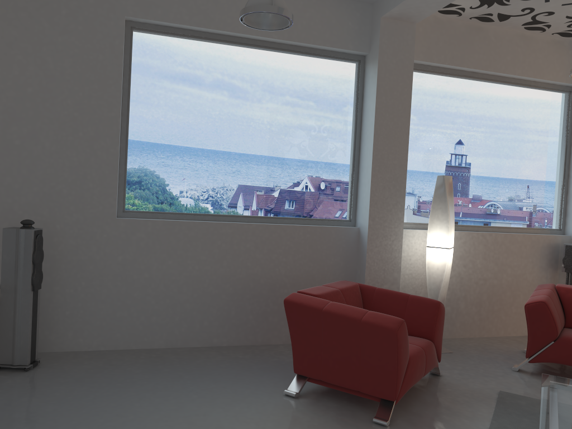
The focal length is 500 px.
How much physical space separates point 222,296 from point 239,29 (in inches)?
101

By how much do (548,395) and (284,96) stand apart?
3.42m

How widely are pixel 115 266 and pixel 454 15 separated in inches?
169

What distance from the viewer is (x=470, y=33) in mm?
5436

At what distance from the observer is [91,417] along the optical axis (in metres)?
3.16

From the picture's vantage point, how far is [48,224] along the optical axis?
4303 mm

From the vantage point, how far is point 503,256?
5.70m

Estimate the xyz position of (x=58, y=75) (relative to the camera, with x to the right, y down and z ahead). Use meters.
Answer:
(-1.96, -1.20, 4.27)

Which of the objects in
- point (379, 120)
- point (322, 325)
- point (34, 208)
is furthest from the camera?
point (379, 120)

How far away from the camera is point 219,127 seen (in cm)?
482

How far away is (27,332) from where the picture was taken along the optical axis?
3.87 metres

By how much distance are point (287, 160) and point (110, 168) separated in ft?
5.58

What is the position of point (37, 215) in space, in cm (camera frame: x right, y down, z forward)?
(-215, 1, 428)

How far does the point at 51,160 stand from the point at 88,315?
141 cm

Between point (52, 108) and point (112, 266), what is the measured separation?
147 cm

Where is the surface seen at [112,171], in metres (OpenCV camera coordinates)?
(-1.55, -0.39, 4.44)

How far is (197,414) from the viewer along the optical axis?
328 cm

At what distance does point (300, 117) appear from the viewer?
505 cm

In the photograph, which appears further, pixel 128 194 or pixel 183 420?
pixel 128 194

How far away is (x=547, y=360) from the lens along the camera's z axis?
4362 millimetres

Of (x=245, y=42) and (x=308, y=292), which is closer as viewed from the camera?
(x=308, y=292)

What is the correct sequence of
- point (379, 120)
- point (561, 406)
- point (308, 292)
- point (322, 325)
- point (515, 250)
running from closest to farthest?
point (561, 406)
point (322, 325)
point (308, 292)
point (379, 120)
point (515, 250)
